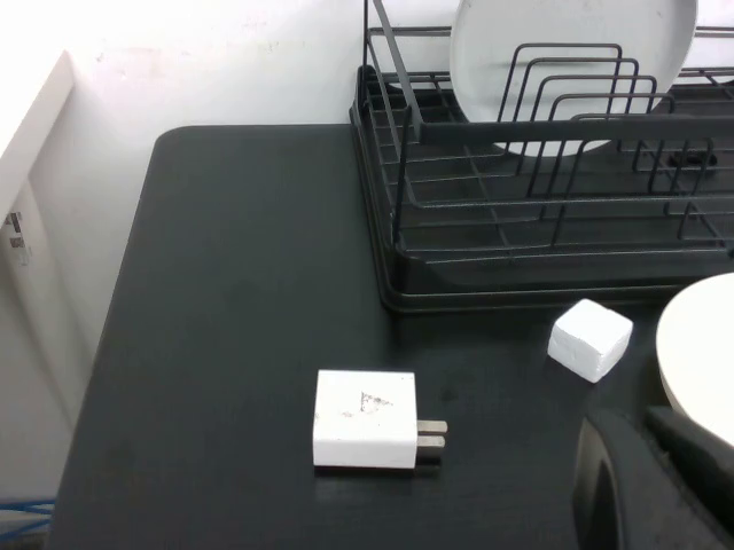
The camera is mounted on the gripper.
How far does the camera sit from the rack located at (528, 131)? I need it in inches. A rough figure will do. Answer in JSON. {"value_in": 15}
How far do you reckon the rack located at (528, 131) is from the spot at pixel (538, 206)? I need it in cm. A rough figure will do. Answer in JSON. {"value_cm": 17}
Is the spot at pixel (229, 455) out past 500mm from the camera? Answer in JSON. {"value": false}
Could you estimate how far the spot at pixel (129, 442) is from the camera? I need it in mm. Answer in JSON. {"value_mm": 377}
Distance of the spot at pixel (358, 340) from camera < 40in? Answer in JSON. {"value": true}
